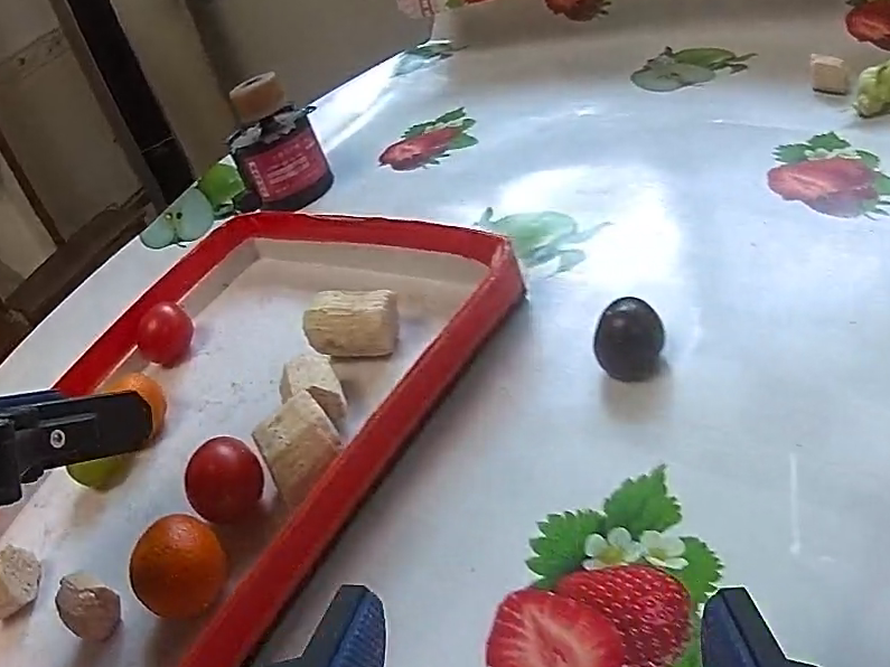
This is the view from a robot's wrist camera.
How much is the width of the dark plum at <629, 338> (mm)? Digits only.
25

the depth at the dark plum at <629, 338> (mm)? Digits only.
237

